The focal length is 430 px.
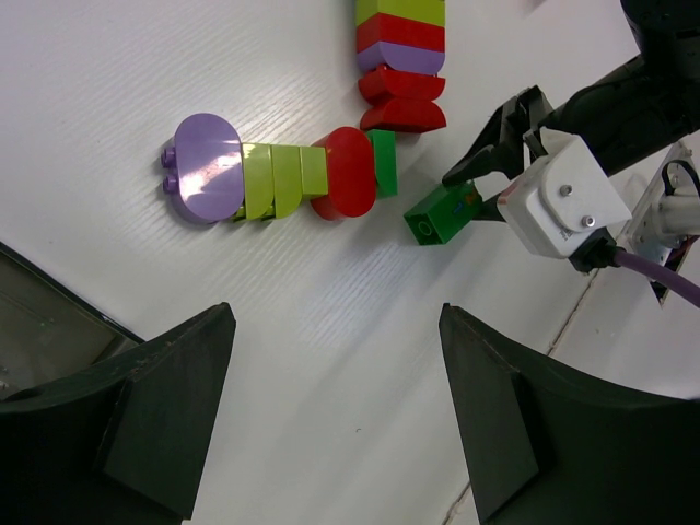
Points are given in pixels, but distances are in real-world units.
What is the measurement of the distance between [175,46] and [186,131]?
7.1 cm

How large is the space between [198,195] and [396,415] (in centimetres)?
23.3

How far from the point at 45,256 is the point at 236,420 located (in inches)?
6.03

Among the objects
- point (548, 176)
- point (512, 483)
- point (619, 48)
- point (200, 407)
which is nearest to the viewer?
point (512, 483)

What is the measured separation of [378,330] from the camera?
34.7cm

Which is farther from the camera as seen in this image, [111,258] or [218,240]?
[218,240]

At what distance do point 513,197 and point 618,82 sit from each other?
11.1 centimetres

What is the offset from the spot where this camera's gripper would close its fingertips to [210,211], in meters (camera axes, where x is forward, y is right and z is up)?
(0.102, -0.078, 0.049)

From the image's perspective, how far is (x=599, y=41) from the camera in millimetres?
507

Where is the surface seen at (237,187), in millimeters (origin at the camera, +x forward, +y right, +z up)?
(259, -70, 46)

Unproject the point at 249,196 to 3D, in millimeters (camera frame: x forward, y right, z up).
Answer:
(263, -64, 41)

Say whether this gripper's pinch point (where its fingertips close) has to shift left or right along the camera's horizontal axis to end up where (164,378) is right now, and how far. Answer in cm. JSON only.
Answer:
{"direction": "left", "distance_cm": 3.7}

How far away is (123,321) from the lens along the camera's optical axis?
10.06 inches

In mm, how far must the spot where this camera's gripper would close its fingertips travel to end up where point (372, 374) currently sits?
208

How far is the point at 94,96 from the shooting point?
249 mm

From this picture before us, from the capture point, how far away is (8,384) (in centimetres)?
22.8

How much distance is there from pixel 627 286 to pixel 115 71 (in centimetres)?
56.7

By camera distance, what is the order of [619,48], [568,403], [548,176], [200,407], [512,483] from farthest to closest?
[619,48] → [548,176] → [200,407] → [512,483] → [568,403]

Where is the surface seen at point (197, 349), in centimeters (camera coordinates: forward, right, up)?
(11.8, -4.3, -2.4)

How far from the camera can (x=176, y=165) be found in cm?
24.2

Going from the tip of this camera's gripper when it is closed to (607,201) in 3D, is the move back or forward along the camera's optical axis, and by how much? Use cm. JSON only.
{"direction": "forward", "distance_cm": 5.9}

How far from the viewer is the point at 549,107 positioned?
282 mm

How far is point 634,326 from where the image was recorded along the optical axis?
1.741 feet

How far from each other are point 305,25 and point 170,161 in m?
0.15

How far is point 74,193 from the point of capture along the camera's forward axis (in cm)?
24.4

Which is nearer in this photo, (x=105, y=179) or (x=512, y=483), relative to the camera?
(x=512, y=483)

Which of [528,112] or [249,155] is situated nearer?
[249,155]
